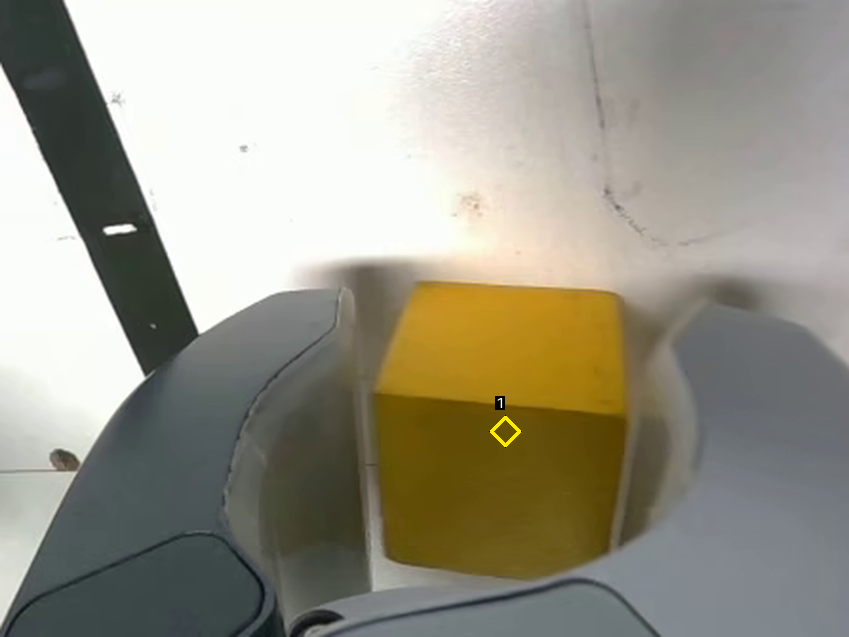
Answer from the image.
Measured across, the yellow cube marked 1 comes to 3.9 centimeters.
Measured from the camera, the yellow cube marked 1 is 11.6 centimeters away.
